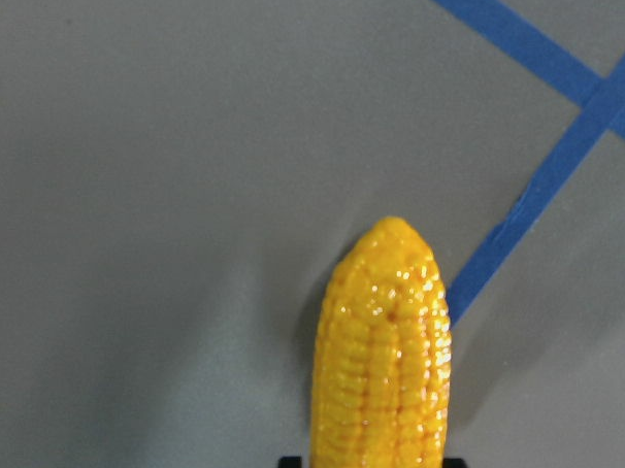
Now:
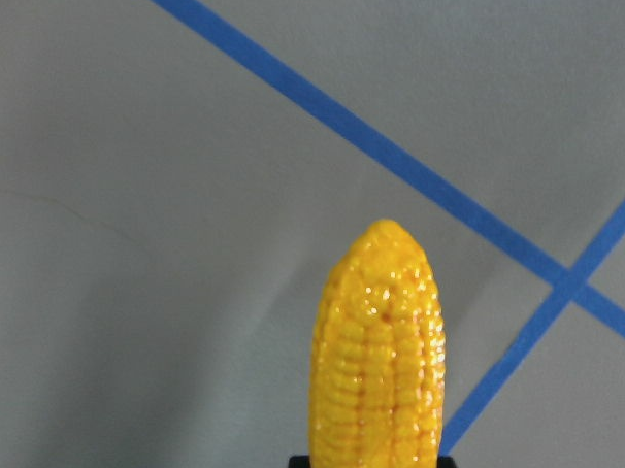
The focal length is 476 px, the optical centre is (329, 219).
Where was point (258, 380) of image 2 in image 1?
[168, 254]
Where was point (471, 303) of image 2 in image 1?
[463, 135]
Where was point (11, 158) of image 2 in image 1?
out of view
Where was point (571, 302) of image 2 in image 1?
[608, 131]
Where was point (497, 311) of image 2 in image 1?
[500, 147]
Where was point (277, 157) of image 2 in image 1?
out of view
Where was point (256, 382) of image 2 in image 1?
[166, 257]
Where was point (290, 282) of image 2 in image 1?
[201, 108]
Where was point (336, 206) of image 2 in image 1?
out of view
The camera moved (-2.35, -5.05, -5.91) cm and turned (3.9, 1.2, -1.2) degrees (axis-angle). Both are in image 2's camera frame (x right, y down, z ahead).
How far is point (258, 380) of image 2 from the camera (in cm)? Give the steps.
Match in image 1: (168, 254)
Lens distortion: small
Corrected for the turn = (168, 254) rotated by (-3.9, -1.2, 1.2) degrees = (155, 284)
Shift in x = 155 - 258 = -103 px
Pixels from centre = 155 - 329 = -174 px
Depth = (focal length · move right - pixels from centre · move ahead) / shift = (476 · (-2.35) - (-174) · (-5.91)) / (-103) = (-1118.6 - 1028.34) / (-103) = -2146.94 / (-103) = 20.8 cm
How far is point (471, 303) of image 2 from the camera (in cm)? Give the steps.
Match in image 1: (463, 135)
Lens distortion: small
Corrected for the turn = (463, 135) rotated by (-3.9, -1.2, 1.2) degrees = (452, 171)
Shift in y = 171 - 303 = -132 px
Pixels from centre = 171 - 219 = -48 px
Depth = (focal length · move down - pixels from centre · move ahead) / shift = (476 · (-5.05) - (-48) · (-5.91)) / (-132) = (-2403.8 - 283.68) / (-132) = -2687.48 / (-132) = 20.4 cm
